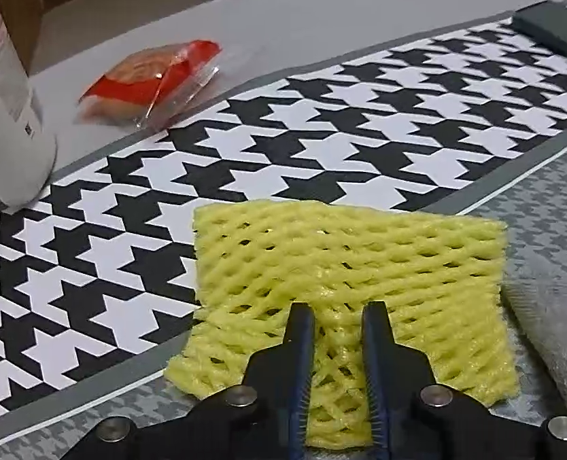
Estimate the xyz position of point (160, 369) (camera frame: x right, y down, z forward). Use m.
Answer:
(-0.043, 0.048, 0.134)

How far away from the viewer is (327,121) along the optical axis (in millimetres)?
201

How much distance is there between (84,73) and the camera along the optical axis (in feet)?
0.896

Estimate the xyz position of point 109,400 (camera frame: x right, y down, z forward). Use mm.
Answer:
(-62, 59, 129)

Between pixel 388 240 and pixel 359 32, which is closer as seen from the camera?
pixel 388 240

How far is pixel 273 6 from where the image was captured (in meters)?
0.299

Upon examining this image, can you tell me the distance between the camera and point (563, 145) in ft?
0.569

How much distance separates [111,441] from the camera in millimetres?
67

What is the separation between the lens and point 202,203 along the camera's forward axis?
0.584ft

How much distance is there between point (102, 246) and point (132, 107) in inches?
3.22

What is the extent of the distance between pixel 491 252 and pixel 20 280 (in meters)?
0.194

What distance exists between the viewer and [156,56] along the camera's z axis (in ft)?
0.719

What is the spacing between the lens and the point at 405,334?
0.116 m

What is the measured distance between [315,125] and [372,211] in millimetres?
77

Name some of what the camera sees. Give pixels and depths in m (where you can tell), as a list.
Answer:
- yellow foam net [347,265]
- houndstooth cloth [75,250]: 0.171 m
- red snack packet [149,81]: 0.207 m

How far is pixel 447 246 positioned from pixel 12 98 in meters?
0.203

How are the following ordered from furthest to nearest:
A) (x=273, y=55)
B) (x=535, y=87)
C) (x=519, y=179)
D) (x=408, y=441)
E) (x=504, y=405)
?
1. (x=273, y=55)
2. (x=535, y=87)
3. (x=519, y=179)
4. (x=504, y=405)
5. (x=408, y=441)

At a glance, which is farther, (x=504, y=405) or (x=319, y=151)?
(x=319, y=151)
